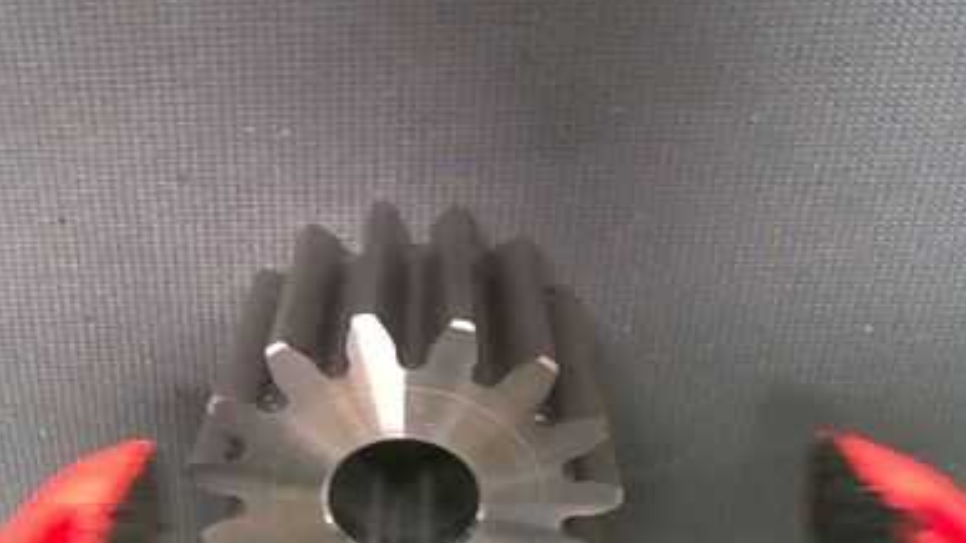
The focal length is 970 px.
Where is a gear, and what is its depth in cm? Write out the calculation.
Location: (354, 412)
Endpoints: (197, 452), (600, 403)
Size in pixels = sqrt((600 - 197)^2 + (452 - 403)^2) = 406 px
Physical size: about 3.9 cm
Depth = focal length * physical size / size in pixels = 970 * 3.9 / 406 = 9.3 cm
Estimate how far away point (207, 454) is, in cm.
9.2
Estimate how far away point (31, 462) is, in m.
0.122
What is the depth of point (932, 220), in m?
0.105
